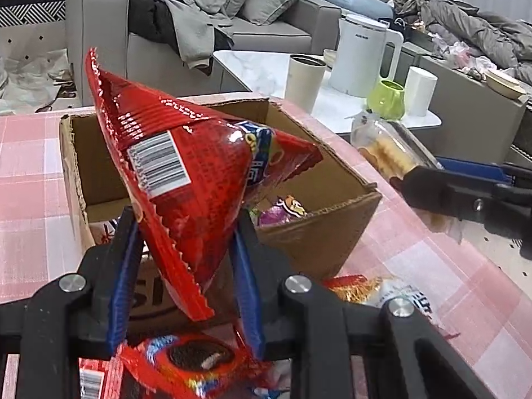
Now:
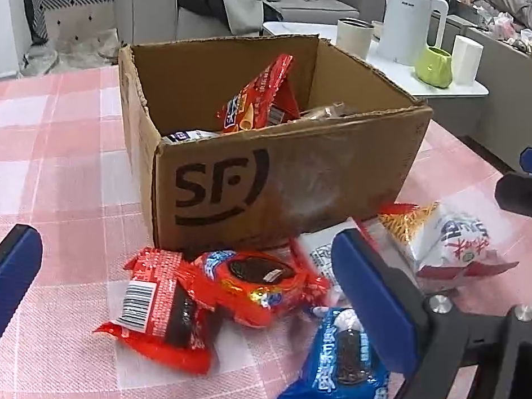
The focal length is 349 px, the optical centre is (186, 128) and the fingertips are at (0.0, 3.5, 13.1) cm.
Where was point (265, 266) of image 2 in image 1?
[205, 350]
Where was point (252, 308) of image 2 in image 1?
[188, 394]
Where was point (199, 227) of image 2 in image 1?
[142, 321]
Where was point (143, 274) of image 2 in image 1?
[92, 364]
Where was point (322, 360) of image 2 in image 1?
out of view
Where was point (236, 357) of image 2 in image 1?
out of view
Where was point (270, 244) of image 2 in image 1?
[214, 322]
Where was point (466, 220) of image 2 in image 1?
[410, 295]
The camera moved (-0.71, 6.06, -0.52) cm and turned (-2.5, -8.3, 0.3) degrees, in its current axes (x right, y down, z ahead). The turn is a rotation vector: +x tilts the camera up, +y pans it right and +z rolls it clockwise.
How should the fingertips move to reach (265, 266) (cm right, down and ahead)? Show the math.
In image 1: (205, 350)
Lens distortion: too large to triangulate
Depth by eye ~ 21.0 cm
Right of the camera ~ 5.2 cm
Down from the camera ~ 8.9 cm
Offset = (right, down, depth) - fingertips = (5.2, 8.9, 21.0) - (0.0, 3.5, 13.1) = (5.2, 5.4, 7.9) cm
Is that point where the fingertips would close? no
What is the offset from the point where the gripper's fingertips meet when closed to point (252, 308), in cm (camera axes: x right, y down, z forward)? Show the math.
In image 1: (188, 394)
Lens distortion: too large to triangulate
Depth by eye ~ 18.0 cm
Right of the camera ~ 3.8 cm
Down from the camera ~ 10.4 cm
Offset = (right, down, depth) - fingertips = (3.8, 10.4, 18.0) - (0.0, 3.5, 13.1) = (3.8, 6.9, 4.9) cm
Is that point where the fingertips would close? no
